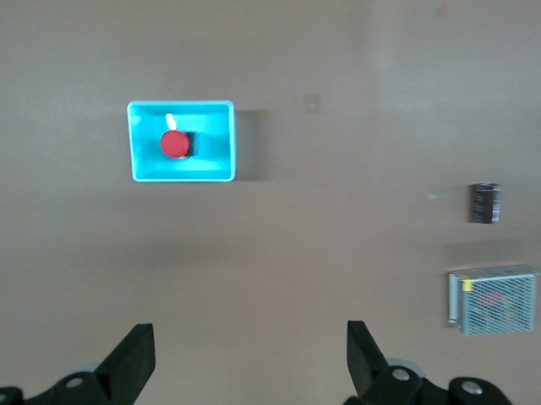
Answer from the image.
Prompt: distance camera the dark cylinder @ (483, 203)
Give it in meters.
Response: around 0.511 m

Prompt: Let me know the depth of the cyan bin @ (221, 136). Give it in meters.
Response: around 0.517 m

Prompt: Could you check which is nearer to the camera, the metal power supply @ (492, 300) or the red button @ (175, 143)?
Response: the red button

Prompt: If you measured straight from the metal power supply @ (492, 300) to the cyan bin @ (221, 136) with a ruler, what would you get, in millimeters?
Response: around 510 mm

